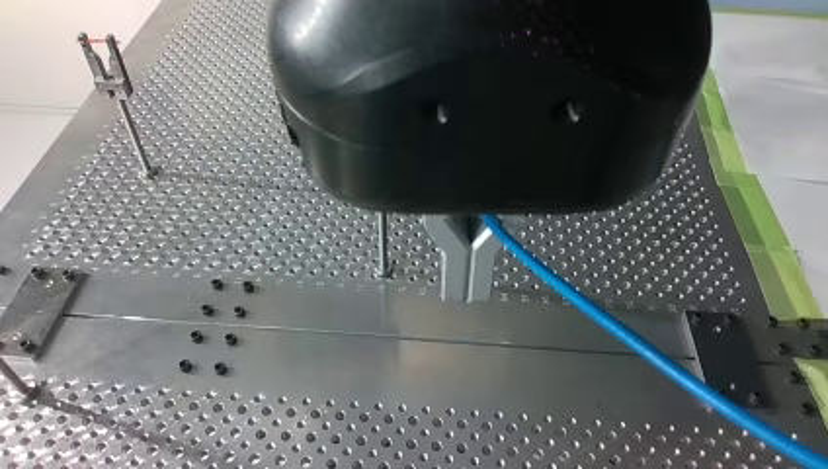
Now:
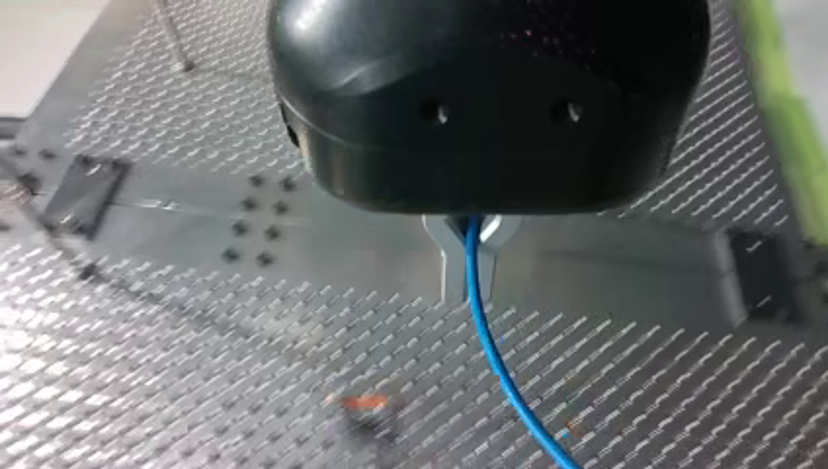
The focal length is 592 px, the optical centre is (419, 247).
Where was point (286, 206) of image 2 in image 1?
[248, 309]
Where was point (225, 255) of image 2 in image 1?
[181, 366]
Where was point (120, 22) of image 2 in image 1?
[86, 131]
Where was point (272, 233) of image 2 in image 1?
[232, 339]
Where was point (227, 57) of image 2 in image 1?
[194, 161]
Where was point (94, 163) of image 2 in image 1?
[52, 274]
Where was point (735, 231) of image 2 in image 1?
[702, 311]
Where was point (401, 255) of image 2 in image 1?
[364, 355]
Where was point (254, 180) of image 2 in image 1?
[217, 284]
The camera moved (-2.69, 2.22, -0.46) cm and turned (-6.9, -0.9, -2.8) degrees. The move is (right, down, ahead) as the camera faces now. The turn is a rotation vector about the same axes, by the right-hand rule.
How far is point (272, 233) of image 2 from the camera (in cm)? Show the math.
In image 1: (232, 339)
Lens distortion: small
Without the rotation = (232, 339) rotated by (6.9, 0.9, 2.8) degrees = (242, 258)
Parallax in x = 242 − 272 = -30 px
Pixels from centre = 242 − 419 = -177 px
Depth = (focal length × move right − pixels from centre × move ahead) / parallax = (592 × (-2.69) − (-177) × (-0.46)) / (-30) = (-1592.48 − 81.42) / (-30) = -1673.9 / (-30) = 55.8 cm
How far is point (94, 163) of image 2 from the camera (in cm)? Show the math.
In image 1: (52, 274)
Lens distortion: small
Without the rotation = (52, 274) rotated by (6.9, 0.9, 2.8) degrees = (64, 185)
Parallax in x = 64 − 94 = -30 px
Pixels from centre = 64 − 419 = -355 px
Depth = (focal length × move right − pixels from centre × move ahead) / parallax = (592 × (-2.69) − (-355) × (-0.46)) / (-30) = (-1592.48 − 163.3) / (-30) = -1755.78 / (-30) = 58.5 cm
